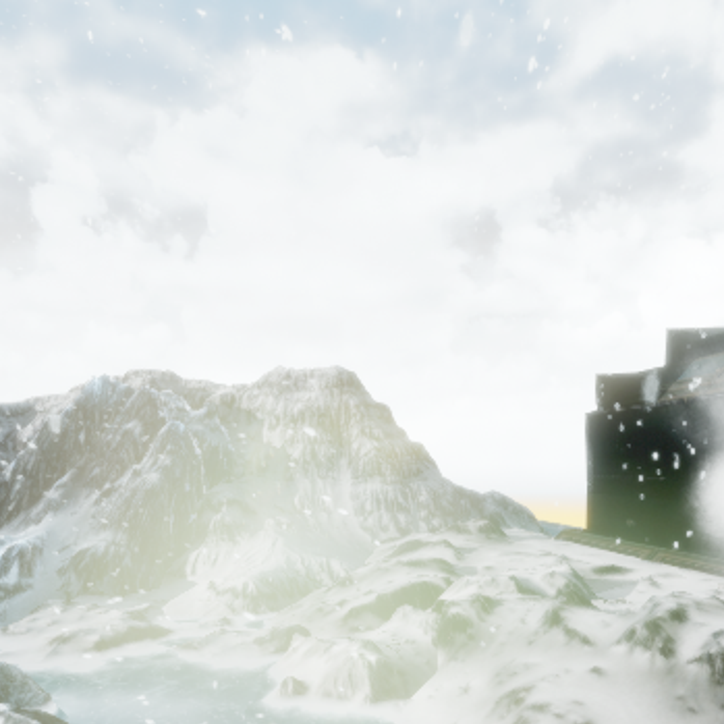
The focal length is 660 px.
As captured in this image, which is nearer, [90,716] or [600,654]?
[600,654]

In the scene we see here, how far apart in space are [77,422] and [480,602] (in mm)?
13376

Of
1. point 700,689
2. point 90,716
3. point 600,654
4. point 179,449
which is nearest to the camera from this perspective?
point 700,689

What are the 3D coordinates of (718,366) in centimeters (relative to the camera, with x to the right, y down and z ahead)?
(665, 21, 1256)

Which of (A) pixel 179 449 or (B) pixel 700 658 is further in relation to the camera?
(A) pixel 179 449

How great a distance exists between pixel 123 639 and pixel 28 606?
122 inches

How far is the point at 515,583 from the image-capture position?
8709 mm

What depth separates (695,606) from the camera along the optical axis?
252 inches

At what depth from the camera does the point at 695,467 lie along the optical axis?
457 inches

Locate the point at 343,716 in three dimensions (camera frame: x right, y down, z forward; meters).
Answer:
(-0.21, 4.00, 6.87)

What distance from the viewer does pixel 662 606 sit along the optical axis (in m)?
6.40

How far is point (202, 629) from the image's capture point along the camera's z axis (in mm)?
10370

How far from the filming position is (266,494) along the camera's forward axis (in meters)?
16.7

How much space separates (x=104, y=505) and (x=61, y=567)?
2443 mm

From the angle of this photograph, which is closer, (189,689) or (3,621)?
(189,689)

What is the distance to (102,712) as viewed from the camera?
7.52m

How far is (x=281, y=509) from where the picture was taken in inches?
630

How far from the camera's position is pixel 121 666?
876 cm

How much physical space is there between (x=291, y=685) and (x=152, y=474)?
31.2 feet

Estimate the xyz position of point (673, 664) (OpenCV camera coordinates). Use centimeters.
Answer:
(287, 282, 574)

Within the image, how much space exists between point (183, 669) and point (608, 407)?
1088cm

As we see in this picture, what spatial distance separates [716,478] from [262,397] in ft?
43.5

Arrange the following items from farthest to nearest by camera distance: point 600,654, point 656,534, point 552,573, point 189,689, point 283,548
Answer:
1. point 283,548
2. point 656,534
3. point 552,573
4. point 189,689
5. point 600,654
